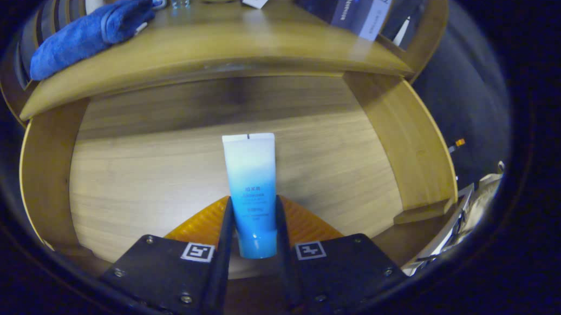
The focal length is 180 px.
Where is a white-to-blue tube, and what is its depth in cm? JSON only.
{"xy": [250, 186], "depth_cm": 12.3}
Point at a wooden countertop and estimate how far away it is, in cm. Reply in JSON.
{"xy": [229, 48], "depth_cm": 12.8}
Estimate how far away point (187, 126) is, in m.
0.225
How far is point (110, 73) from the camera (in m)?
0.107
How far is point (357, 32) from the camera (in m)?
0.189
